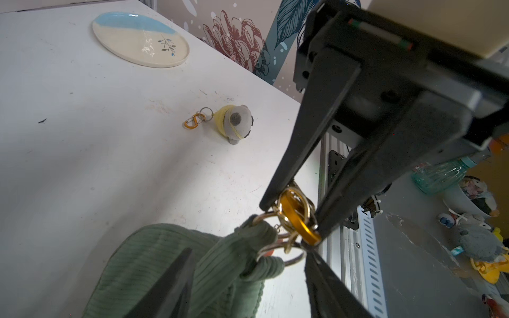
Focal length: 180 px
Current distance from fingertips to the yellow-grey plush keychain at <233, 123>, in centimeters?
26.2
